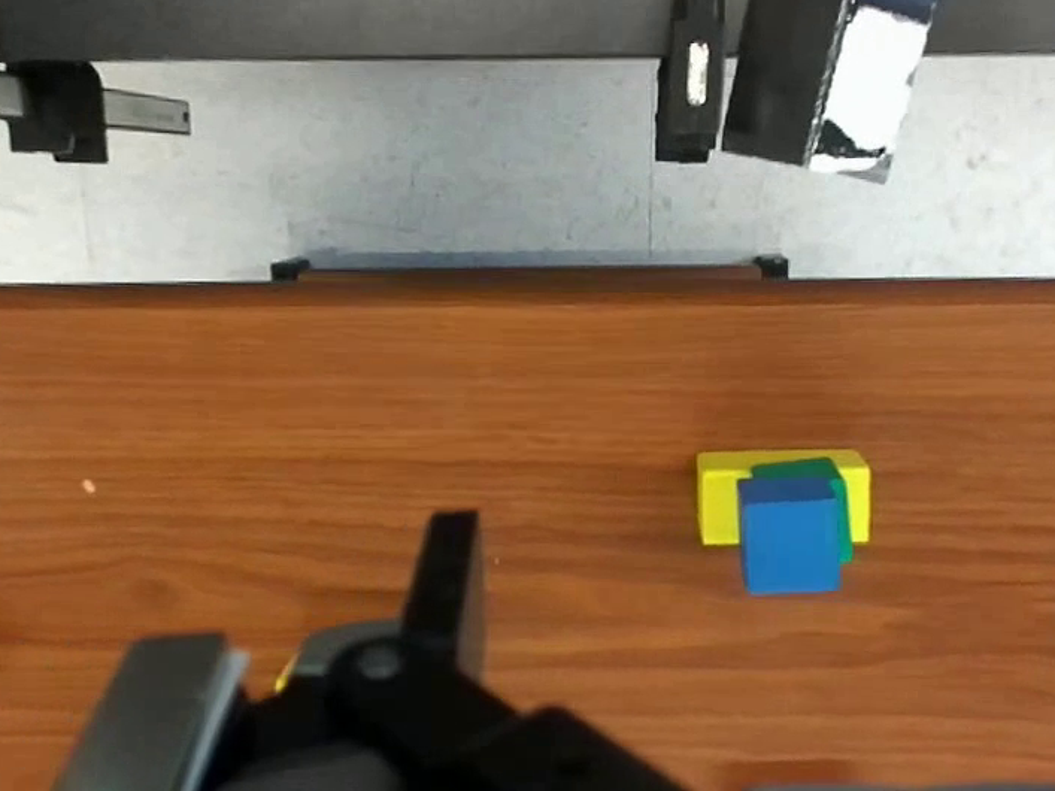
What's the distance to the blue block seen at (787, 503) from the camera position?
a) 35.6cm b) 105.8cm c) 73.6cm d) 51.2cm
a
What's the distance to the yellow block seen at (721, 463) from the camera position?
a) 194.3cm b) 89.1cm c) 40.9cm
c
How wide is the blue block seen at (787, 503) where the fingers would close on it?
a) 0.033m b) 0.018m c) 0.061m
a
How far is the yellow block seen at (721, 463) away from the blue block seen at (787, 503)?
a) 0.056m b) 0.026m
a
